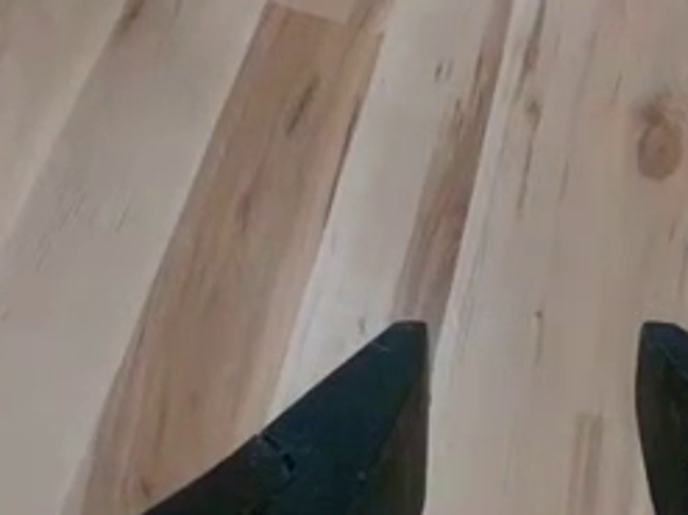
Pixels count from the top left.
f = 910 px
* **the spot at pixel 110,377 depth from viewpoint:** 27 centimetres
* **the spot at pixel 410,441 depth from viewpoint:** 8 centimetres
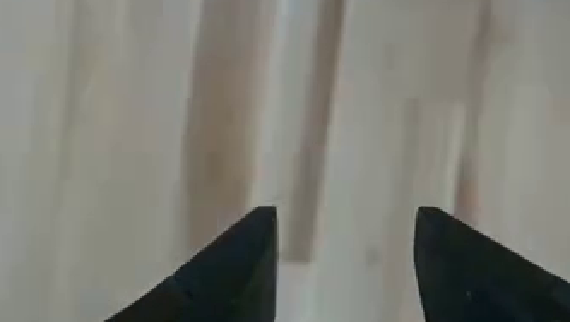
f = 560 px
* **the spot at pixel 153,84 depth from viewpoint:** 33 centimetres
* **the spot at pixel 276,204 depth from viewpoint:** 34 centimetres
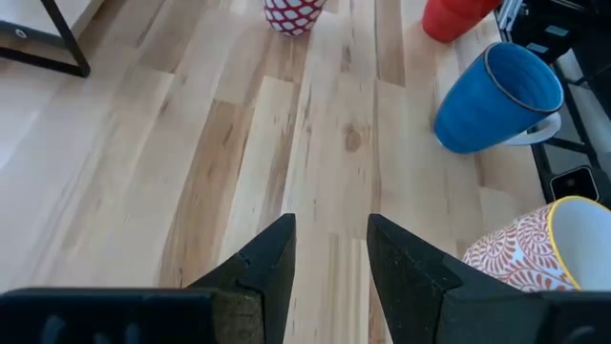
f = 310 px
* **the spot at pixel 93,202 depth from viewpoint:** 25 centimetres
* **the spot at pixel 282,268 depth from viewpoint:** 7 centimetres
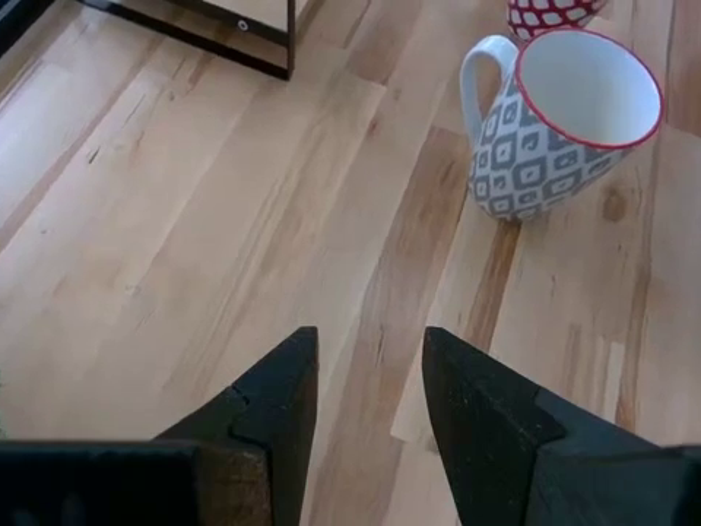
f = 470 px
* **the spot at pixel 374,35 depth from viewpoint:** 40 centimetres
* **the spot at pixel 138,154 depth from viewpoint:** 33 centimetres
